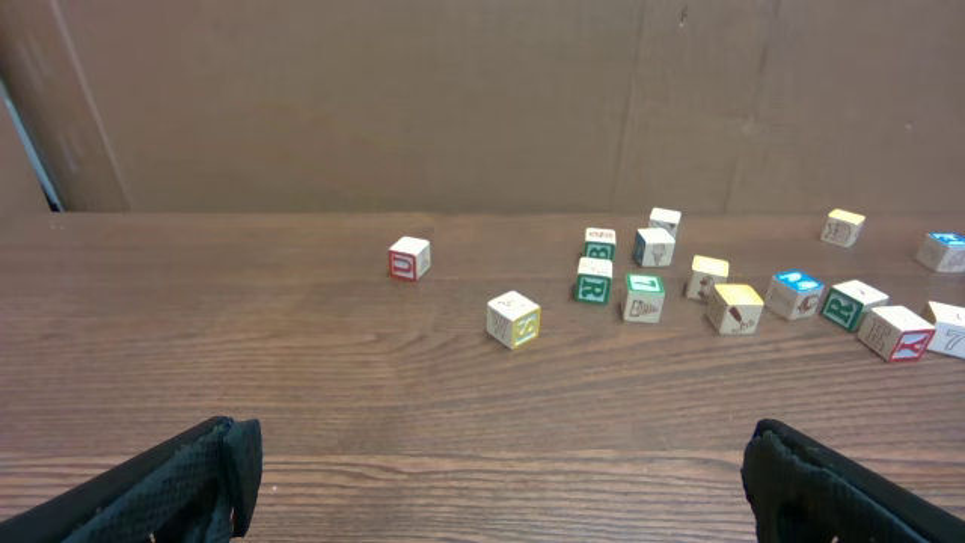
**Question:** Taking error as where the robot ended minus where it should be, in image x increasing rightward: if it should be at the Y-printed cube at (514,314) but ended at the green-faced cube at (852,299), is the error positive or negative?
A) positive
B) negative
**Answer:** A

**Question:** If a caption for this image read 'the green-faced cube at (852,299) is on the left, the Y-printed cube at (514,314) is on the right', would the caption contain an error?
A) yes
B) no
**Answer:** A

